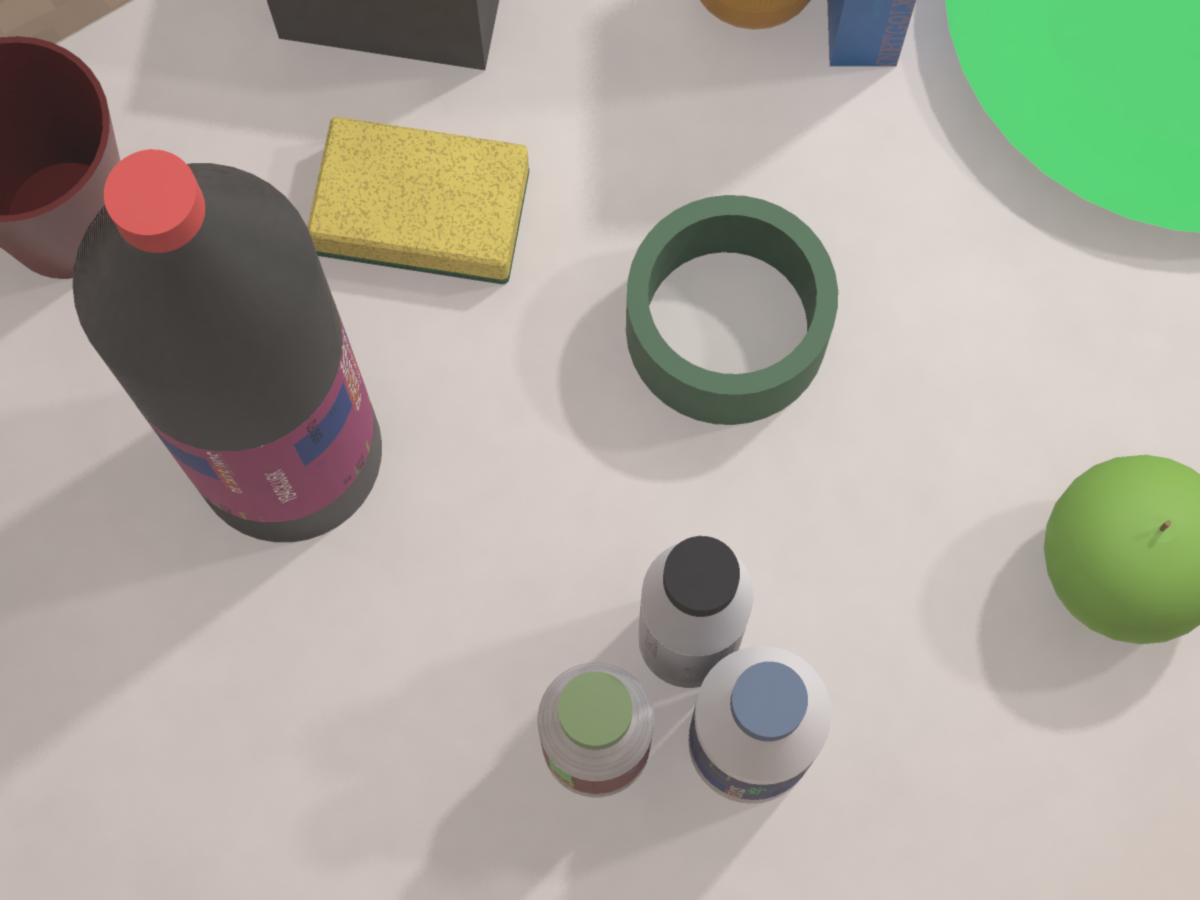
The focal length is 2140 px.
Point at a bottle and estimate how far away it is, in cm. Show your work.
Position in the image: (693, 610)
Endpoints: (641, 594), (745, 628)
Size in the image = sqrt((745 - 641)^2 + (628 - 594)^2) = 109 px
True size ≈ 4.5 cm
Depth = focal length * true size / size in the image = 2140 * 4.5 / 109 = 88.3 cm
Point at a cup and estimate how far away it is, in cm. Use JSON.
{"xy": [50, 153], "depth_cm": 101.9}
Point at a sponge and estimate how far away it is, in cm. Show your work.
Position in the image: (419, 200)
Endpoints: (316, 184), (520, 215)
Size in the image = sqrt((520 - 316)^2 + (215 - 184)^2) = 206 px
True size ≈ 9.7 cm
Depth = focal length * true size / size in the image = 2140 * 9.7 / 206 = 100.8 cm
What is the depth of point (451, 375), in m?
1.004
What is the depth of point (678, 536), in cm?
98.2
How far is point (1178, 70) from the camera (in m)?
1.040
